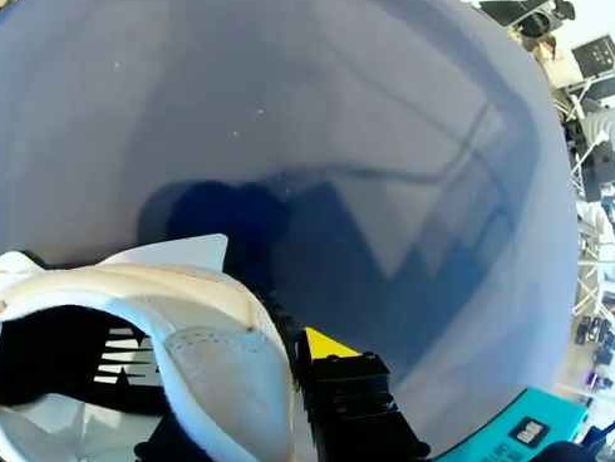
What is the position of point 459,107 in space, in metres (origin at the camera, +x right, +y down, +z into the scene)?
(0.157, -0.123, 0.215)

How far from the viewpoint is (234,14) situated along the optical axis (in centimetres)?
15.4

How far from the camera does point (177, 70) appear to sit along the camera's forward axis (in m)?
0.142

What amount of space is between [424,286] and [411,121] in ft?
0.435

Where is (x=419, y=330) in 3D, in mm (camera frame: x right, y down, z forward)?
(91, 79, 189)

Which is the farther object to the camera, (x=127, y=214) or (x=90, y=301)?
(x=127, y=214)

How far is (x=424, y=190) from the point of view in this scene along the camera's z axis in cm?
19.3

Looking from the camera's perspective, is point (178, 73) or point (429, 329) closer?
point (178, 73)

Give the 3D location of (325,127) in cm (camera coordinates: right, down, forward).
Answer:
(1.3, -7.0, 17.1)

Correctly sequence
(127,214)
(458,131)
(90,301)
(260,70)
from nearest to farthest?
(90,301)
(127,214)
(260,70)
(458,131)

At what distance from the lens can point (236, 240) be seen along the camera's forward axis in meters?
0.152

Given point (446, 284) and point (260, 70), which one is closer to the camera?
point (260, 70)

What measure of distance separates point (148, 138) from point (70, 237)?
0.084 meters

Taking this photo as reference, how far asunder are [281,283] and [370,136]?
0.120m

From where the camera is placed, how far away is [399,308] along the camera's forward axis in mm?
183

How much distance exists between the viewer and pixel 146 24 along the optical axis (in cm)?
13.3

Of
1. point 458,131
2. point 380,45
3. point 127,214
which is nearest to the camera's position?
point 127,214

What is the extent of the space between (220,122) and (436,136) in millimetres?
175

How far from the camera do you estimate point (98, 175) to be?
0.127m

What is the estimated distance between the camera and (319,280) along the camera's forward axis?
165 mm

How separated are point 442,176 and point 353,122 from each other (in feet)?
0.294

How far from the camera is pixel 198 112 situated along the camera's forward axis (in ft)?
0.481

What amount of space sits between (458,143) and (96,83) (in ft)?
1.006
